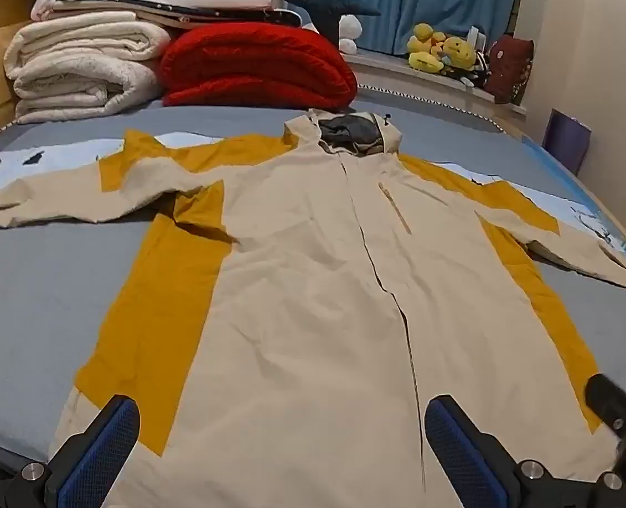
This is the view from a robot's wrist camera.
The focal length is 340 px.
farthest of the point at x=501, y=352 and the point at x=475, y=304:
point at x=475, y=304
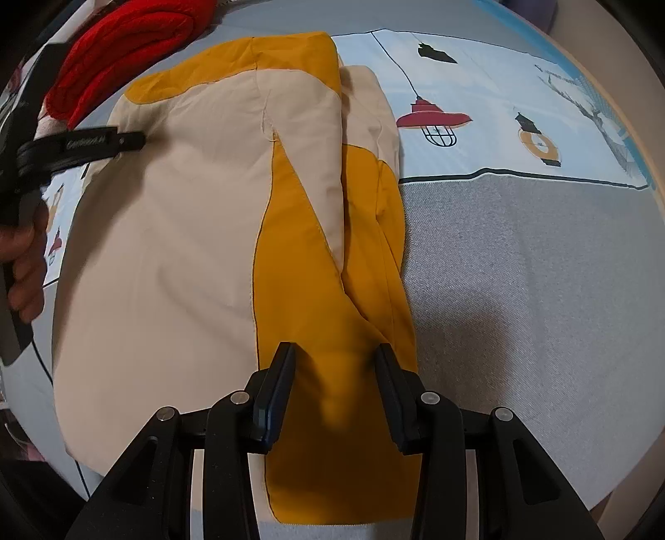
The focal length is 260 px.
farthest of the point at x=484, y=309 and the point at x=317, y=433:
point at x=484, y=309
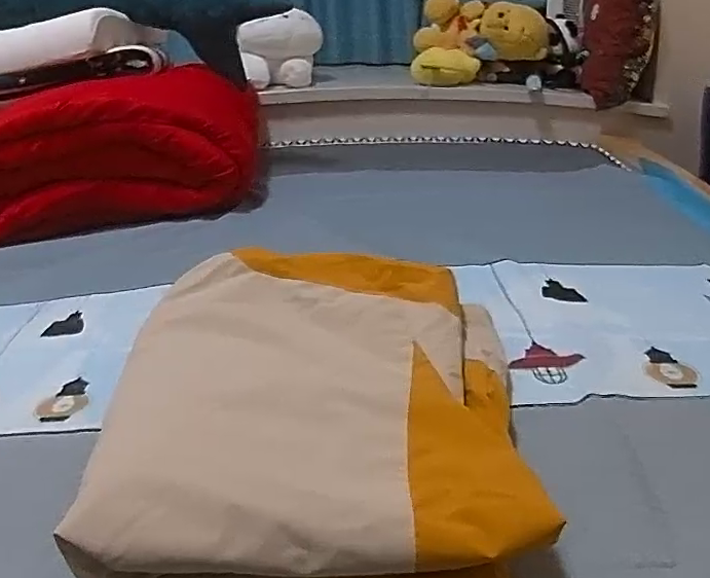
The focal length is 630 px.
farthest of the point at x=103, y=485 and the point at x=615, y=61:
point at x=615, y=61
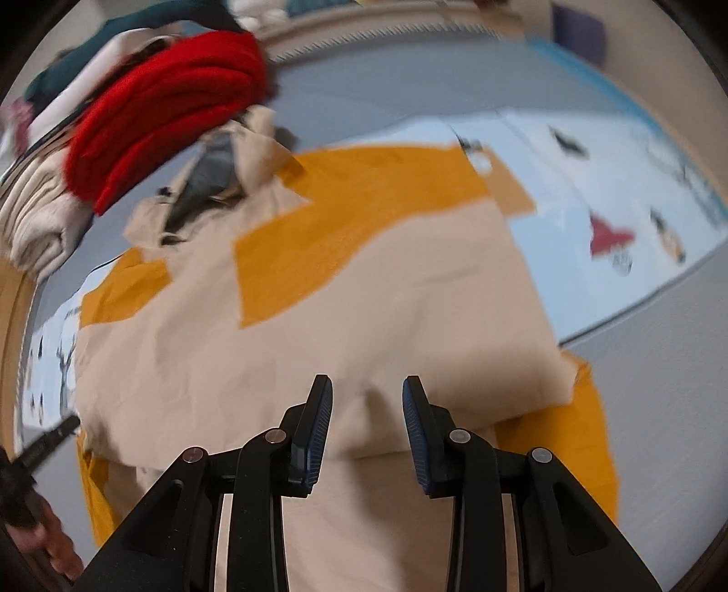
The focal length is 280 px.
farthest of the point at x=280, y=411 and the point at x=156, y=209:
point at x=156, y=209
